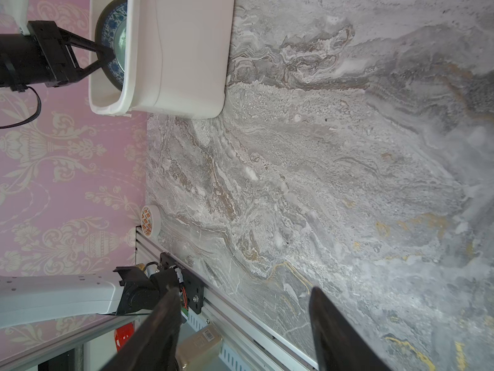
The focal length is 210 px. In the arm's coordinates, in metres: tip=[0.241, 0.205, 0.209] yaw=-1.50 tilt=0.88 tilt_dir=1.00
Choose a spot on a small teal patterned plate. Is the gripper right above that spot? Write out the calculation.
Small teal patterned plate: at (110, 26)
Spot straight below the gripper: (364, 232)
Error right in the picture ≈ -0.324 m
Error up in the picture ≈ 0.291 m
Picture right, in the arm's axes = (cos(yaw), sin(yaw)) = (cos(-1.50), sin(-1.50)) = (0.071, -0.997)
Picture up, in the arm's axes = (-sin(yaw), cos(yaw)) = (0.997, 0.071)
Move = error right × picture right + error up × picture up = -0.324 × (0.071, -0.997) + 0.291 × (0.997, 0.071) = (0.267, 0.344) m
New position = tip + move = (0.241, 0.205) + (0.267, 0.344) = (0.508, 0.549) m
Length of the move = √(0.267² + 0.344²) = 0.435 m
Lined up (within 0.02 m)? 0.435 ≥ 0.02, so no
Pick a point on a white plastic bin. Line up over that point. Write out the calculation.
White plastic bin: at (178, 32)
Spot straight below the gripper: (364, 232)
Error right in the picture ≈ -0.210 m
Error up in the picture ≈ 0.257 m
Picture right, in the arm's axes = (cos(yaw), sin(yaw)) = (cos(-1.50), sin(-1.50)) = (0.071, -0.997)
Picture up, in the arm's axes = (-sin(yaw), cos(yaw)) = (0.997, 0.071)
Move = error right × picture right + error up × picture up = -0.210 × (0.071, -0.997) + 0.257 × (0.997, 0.071) = (0.241, 0.228) m
New position = tip + move = (0.241, 0.205) + (0.241, 0.228) = (0.482, 0.433) m
Length of the move = √(0.241² + 0.228²) = 0.332 m
Lined up before the move (within 0.02 m)? 0.332 ≥ 0.02, so no
